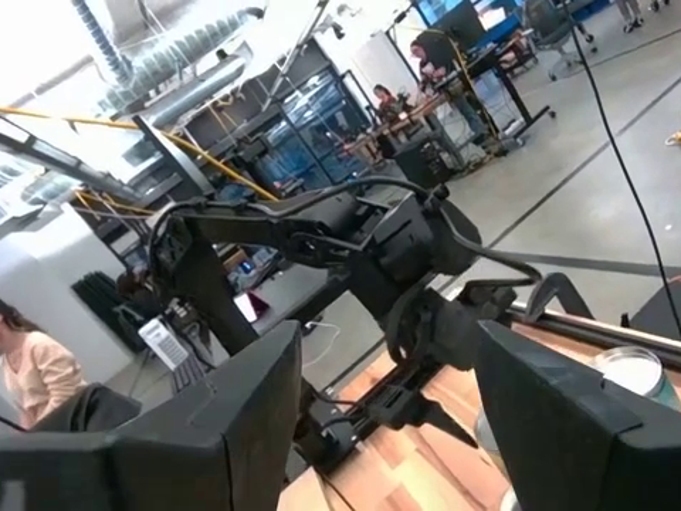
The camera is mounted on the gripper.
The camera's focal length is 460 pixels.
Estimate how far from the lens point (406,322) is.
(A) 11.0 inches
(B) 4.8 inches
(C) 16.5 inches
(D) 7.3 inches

(C)

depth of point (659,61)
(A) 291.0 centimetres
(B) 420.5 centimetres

(B)

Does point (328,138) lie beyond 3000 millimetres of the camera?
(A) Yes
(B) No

(A)

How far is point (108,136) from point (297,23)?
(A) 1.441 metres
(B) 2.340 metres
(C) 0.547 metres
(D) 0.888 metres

(B)

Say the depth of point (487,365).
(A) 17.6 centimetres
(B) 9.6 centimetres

(B)

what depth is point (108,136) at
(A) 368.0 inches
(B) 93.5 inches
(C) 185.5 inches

(C)

